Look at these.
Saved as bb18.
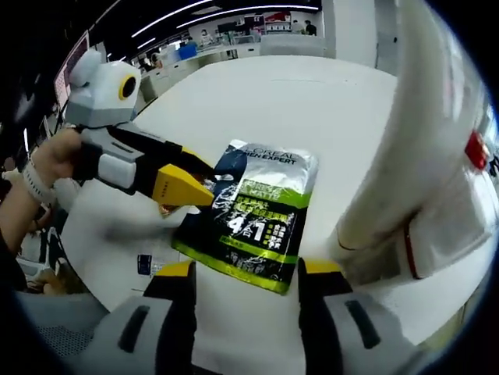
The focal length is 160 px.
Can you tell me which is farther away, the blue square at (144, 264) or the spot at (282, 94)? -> spot at (282, 94)
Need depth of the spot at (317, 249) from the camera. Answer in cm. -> 12.3
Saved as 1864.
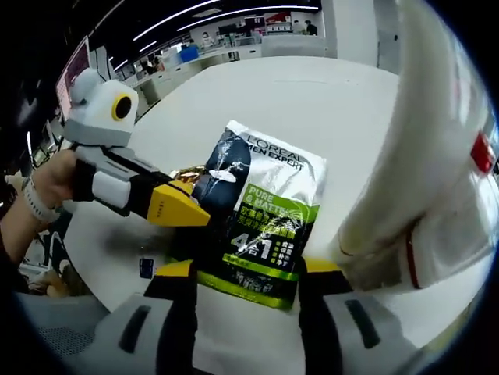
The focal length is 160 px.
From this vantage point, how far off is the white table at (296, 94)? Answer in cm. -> 31.0
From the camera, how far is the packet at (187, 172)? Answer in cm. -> 21.2
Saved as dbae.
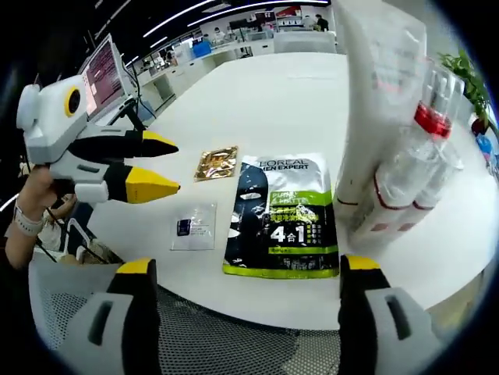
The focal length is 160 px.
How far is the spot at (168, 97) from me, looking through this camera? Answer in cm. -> 285.8
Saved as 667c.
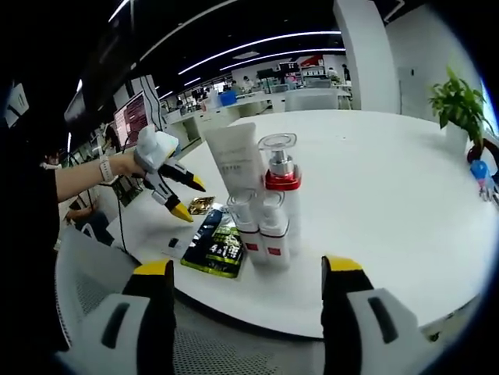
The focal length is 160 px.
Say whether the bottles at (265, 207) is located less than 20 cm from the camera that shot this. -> yes
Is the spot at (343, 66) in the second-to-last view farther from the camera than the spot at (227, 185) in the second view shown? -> yes
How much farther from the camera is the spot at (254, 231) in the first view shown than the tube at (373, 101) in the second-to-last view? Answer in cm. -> 8.5
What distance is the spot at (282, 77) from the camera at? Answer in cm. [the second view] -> 40.5
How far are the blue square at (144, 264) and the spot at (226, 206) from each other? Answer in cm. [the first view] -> 11.1
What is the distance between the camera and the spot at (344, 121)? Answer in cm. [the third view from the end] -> 22.3
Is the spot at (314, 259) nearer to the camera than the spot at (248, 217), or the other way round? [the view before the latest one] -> spot at (314, 259)
